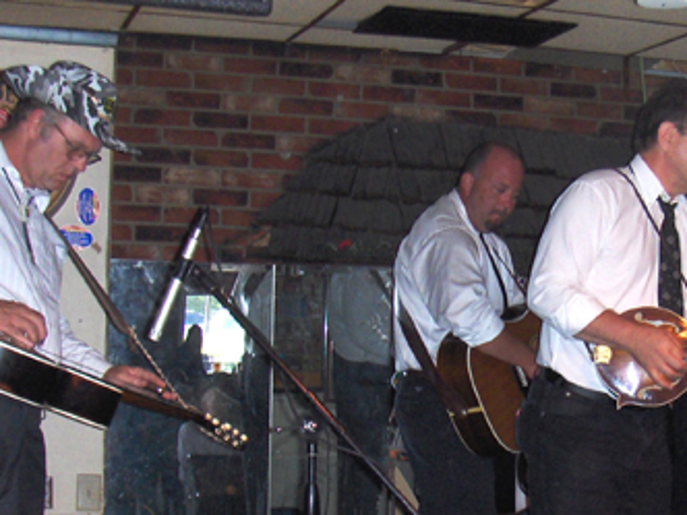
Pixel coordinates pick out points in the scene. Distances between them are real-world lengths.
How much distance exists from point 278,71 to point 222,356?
1507mm

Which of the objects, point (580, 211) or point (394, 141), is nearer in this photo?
point (580, 211)

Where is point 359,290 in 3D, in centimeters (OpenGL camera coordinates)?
(8, -16, -520)

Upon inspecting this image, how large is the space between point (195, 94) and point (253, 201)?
23.6 inches

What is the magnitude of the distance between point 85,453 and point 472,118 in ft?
8.51

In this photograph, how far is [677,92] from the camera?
297cm

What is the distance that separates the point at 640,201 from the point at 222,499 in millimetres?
2802

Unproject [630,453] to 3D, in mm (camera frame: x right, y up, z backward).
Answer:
(743, -511, -2742)

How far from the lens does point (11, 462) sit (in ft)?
9.56

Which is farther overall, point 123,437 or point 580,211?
point 123,437

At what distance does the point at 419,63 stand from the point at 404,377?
2.13 metres

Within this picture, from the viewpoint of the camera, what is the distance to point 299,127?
555 cm

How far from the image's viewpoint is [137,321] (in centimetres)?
509

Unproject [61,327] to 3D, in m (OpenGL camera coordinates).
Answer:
(-0.84, -0.21, -3.30)

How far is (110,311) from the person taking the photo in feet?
11.5

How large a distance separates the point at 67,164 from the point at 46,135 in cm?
10

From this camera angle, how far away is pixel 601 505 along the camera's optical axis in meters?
2.70

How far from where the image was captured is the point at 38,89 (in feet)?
10.3

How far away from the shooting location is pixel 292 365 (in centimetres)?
515

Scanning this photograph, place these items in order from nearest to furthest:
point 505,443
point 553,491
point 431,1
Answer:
point 553,491 → point 505,443 → point 431,1

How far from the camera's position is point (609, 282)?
2837 mm

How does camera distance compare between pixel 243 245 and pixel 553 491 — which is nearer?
pixel 553 491

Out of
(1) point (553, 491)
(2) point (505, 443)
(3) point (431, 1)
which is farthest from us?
(3) point (431, 1)
